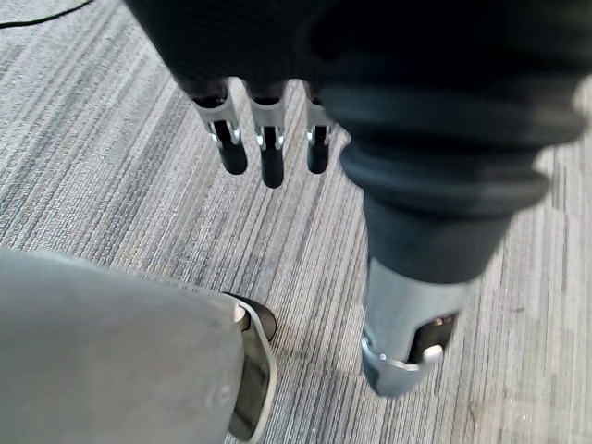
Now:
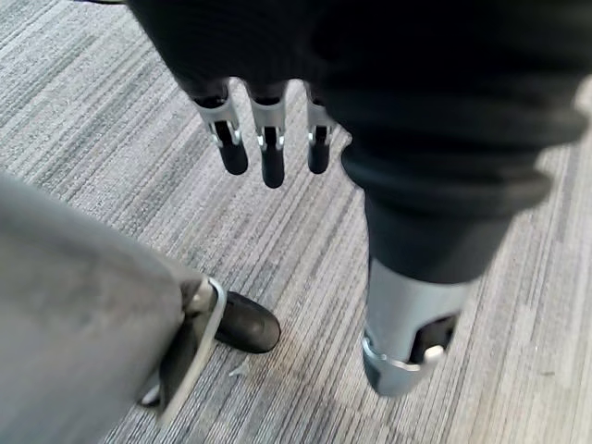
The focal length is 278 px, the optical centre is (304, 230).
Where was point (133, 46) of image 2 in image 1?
[66, 51]
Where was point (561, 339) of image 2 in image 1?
[527, 277]
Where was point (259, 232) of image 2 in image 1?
[238, 228]
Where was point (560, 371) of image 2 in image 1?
[529, 306]
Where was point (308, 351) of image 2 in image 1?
[306, 332]
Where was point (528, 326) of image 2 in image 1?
[497, 271]
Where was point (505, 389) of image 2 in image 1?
[484, 330]
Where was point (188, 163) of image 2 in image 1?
[151, 169]
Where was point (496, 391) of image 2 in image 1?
[476, 334]
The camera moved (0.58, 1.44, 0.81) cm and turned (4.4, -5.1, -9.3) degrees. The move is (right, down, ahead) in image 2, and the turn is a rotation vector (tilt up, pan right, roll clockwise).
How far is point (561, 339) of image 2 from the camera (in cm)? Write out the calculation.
Same point in image 1: (527, 277)
Lens distortion: small
Without the rotation = (527, 277) rotated by (-4.4, 5.1, 9.3) degrees = (563, 346)
Parallax in y = 346 - 339 = 7 px, too small to triangulate
Depth by eye ≈ 51.9 cm
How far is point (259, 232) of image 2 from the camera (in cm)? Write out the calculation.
Same point in image 1: (238, 228)
Lens distortion: small
Without the rotation = (238, 228) rotated by (-4.4, 5.1, 9.3) degrees = (263, 241)
Parallax in y = 241 - 232 = 9 px, too small to triangulate
Depth by eye ≈ 43.6 cm
